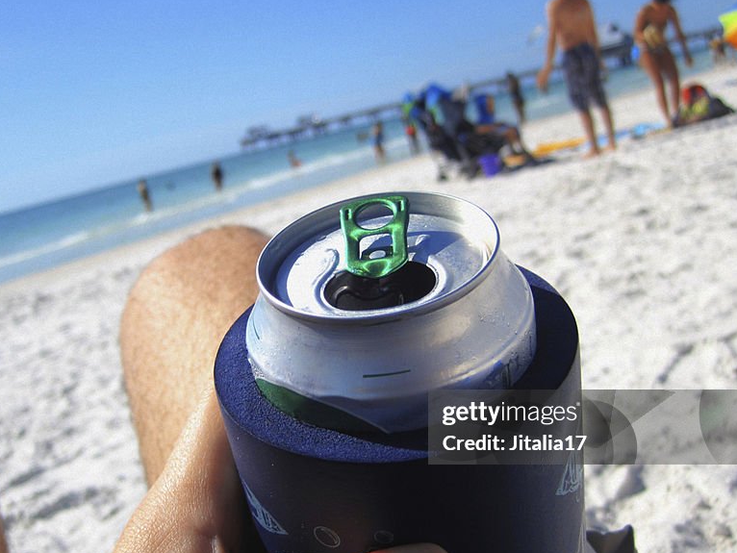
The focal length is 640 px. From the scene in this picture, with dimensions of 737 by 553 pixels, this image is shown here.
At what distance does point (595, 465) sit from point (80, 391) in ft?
10.3

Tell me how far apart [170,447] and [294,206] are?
11533 millimetres

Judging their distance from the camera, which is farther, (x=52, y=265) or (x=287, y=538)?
(x=52, y=265)

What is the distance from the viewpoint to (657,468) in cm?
191

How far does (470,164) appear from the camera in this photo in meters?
8.61

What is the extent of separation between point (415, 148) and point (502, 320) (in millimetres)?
20666

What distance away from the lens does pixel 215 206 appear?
65.1ft

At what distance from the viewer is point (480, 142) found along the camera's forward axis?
29.0ft

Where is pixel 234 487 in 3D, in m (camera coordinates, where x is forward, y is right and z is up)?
(0.87, -0.19, -0.29)

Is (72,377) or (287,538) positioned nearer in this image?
(287,538)

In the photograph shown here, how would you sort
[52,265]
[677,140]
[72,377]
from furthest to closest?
[52,265], [677,140], [72,377]

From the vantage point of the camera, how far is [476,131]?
893 centimetres

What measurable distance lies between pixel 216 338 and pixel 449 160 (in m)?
8.52

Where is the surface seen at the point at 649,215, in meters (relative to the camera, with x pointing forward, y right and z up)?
(4.36, 1.84, 0.39)

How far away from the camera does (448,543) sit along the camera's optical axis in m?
0.64

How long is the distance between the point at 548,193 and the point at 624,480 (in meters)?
4.42

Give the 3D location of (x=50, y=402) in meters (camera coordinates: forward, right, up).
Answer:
(3.82, -1.95, -0.77)

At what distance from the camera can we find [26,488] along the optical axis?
2.81m

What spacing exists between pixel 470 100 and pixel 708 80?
888cm

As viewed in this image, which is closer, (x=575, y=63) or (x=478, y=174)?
(x=575, y=63)

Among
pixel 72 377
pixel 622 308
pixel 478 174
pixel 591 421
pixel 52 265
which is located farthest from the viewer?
pixel 52 265

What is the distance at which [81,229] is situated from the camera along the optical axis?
24.7 m

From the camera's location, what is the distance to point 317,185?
19.0 metres
